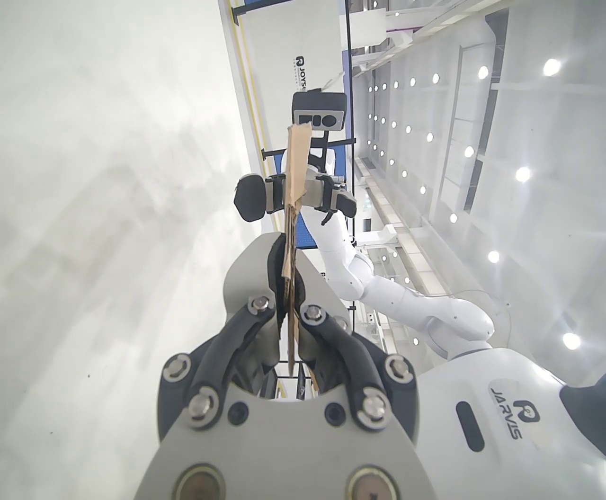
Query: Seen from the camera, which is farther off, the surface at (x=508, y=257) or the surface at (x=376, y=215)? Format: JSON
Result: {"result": "surface at (x=376, y=215)"}
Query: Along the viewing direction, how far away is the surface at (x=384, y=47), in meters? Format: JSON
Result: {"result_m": 5.28}
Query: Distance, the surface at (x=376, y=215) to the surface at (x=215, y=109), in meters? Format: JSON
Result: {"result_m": 7.01}
